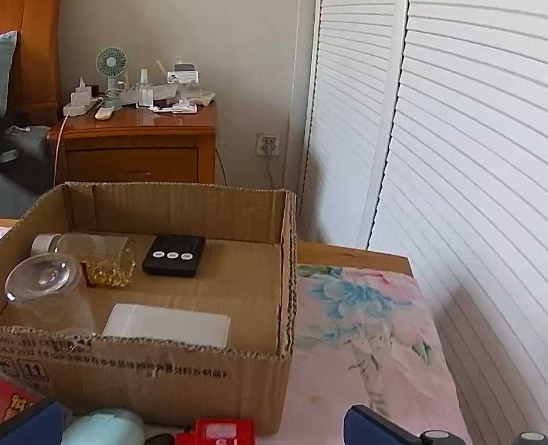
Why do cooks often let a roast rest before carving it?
Resting helps the meat keep more of its juices when it is cut.
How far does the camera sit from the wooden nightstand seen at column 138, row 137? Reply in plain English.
Looks like 114.1 cm.
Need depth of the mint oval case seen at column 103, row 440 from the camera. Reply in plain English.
It's about 21.3 cm away.
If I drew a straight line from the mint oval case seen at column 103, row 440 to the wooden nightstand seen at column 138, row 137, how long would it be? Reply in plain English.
The distance is about 103.0 cm.
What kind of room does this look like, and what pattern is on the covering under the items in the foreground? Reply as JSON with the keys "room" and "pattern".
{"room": "bedroom", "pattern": "floral"}
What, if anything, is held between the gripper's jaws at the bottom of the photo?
Nothing appears to be held in the gripper's jaws.
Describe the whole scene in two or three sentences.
An open cardboard box sits on a pink floral covering, with clear containers, a small black device with three light buttons and a flat white item inside it. Behind it, a wooden nightstand holds a small green fan and other odds and ends against a pale wall. White louvered doors run along the right side.
